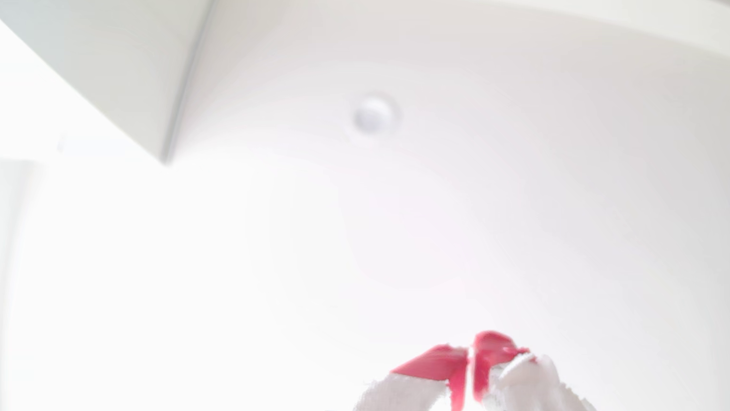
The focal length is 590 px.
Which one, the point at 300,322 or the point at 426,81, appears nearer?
the point at 300,322

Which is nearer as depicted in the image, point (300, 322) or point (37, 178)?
point (300, 322)

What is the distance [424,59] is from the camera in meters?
0.46

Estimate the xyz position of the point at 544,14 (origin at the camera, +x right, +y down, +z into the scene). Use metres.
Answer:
(0.152, -0.170, 0.469)

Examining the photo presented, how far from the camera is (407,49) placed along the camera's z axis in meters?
0.46

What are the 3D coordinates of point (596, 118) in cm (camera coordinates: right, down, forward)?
(18.6, -7.3, 44.5)

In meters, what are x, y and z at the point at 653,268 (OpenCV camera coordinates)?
(0.226, 0.048, 0.417)

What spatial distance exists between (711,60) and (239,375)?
49.9cm

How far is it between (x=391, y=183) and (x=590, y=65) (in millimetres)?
199

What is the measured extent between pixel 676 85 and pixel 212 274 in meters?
0.42

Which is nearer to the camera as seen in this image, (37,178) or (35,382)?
(35,382)

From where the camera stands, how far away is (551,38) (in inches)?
18.24

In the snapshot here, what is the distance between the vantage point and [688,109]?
1.460ft

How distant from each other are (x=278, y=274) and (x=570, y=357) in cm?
22.6

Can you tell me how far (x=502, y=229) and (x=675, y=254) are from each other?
0.487 ft

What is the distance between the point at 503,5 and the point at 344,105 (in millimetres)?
165

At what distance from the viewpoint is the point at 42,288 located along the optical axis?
43.7cm

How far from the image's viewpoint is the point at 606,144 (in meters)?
0.44

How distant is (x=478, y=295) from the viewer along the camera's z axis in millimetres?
420

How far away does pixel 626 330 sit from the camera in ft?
1.34

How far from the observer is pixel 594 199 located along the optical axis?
1.414 feet
